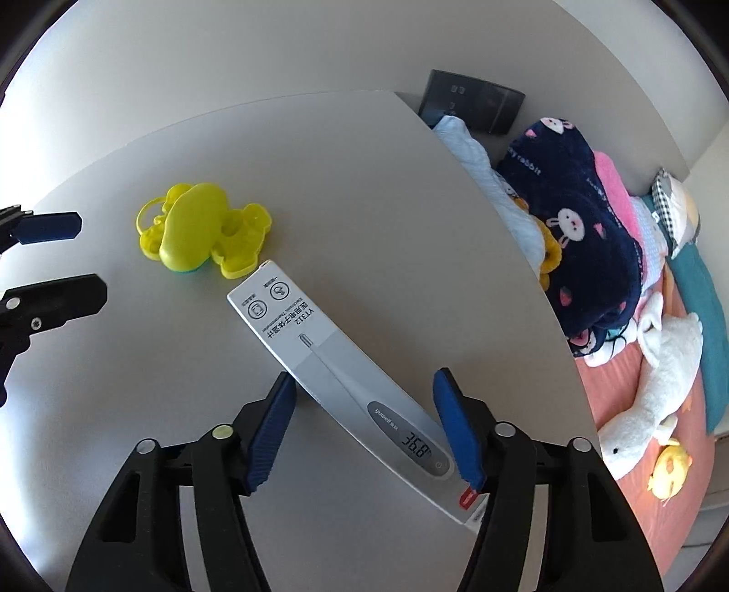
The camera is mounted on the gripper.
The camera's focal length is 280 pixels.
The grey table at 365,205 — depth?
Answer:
about 0.172 metres
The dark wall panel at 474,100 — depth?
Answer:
about 0.280 metres
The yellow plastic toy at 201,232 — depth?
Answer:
about 0.121 metres
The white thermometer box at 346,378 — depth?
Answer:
about 0.107 metres
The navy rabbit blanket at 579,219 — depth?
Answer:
about 0.252 metres
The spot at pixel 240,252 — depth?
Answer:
about 0.133 metres
